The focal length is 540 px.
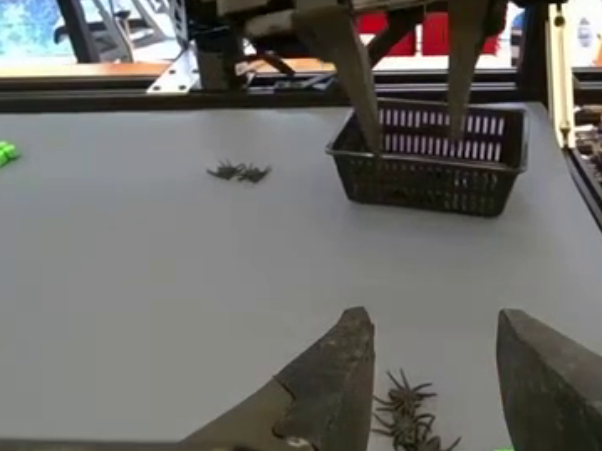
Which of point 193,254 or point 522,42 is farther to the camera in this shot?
point 522,42

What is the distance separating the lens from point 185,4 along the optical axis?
598 mm

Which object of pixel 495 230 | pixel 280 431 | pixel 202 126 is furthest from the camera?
pixel 202 126

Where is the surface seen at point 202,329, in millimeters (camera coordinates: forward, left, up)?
(356, 62, -67)

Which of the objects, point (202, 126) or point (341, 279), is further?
point (202, 126)

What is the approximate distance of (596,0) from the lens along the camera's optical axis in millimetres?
2861

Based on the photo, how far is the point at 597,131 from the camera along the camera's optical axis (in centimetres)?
62.5

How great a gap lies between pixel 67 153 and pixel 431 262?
0.396m

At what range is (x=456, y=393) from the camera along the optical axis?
29.3 cm

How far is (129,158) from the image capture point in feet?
1.847

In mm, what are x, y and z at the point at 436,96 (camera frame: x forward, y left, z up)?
(613, -157, 148)

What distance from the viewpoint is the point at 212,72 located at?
0.641 meters

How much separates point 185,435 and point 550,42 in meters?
0.497

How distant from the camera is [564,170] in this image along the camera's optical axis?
47.6cm

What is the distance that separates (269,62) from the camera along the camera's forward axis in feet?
2.214

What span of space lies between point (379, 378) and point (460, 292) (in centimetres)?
9.1

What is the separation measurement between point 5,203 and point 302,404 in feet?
1.690

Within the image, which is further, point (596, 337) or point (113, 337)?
point (113, 337)

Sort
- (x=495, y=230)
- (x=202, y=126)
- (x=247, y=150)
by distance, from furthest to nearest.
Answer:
(x=202, y=126)
(x=247, y=150)
(x=495, y=230)

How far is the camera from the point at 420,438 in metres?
0.272

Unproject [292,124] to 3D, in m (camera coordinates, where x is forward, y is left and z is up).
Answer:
(0.597, 0.007, 0.108)

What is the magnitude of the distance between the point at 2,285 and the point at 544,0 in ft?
1.317

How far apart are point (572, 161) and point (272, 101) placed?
33.5 cm
